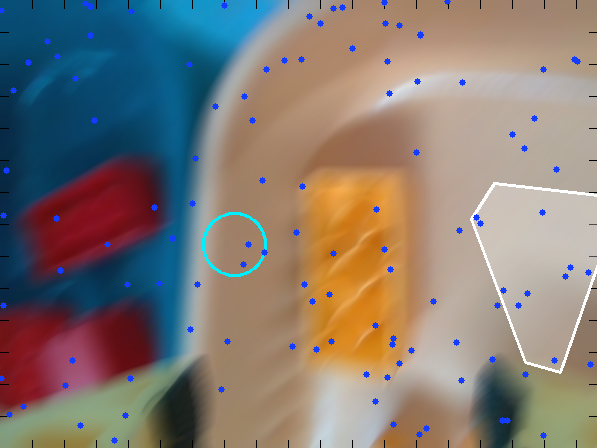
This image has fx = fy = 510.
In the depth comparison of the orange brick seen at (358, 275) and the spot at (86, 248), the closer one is the orange brick seen at (358, 275).
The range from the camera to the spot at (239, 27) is 0.21 m.
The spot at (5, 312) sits 0.26 m from the camera.
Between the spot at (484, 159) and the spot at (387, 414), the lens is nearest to the spot at (484, 159).
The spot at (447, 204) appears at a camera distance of 0.17 m.
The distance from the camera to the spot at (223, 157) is 0.14 m.
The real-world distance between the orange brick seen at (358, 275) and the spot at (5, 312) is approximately 0.19 m.
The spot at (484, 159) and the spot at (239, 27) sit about 0.11 m from each other.
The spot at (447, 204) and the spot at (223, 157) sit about 0.08 m from each other.
